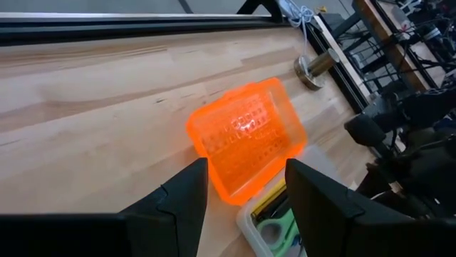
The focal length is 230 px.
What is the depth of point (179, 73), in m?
0.36
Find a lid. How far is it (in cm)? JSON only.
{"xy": [246, 132], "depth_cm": 37.8}
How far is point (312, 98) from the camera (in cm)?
55.4
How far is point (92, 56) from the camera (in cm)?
29.4
